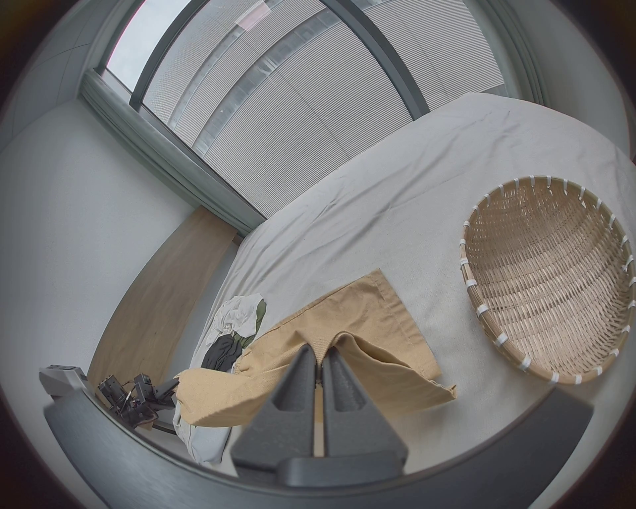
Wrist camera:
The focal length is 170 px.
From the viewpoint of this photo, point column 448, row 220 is 293 millimetres away.
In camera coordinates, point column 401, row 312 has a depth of 253 millimetres.
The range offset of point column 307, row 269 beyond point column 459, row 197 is 216 millimetres.
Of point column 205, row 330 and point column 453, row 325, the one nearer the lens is point column 453, row 325.
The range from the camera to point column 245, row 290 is 730 millimetres.
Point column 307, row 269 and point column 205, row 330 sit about 738 millimetres from each other.
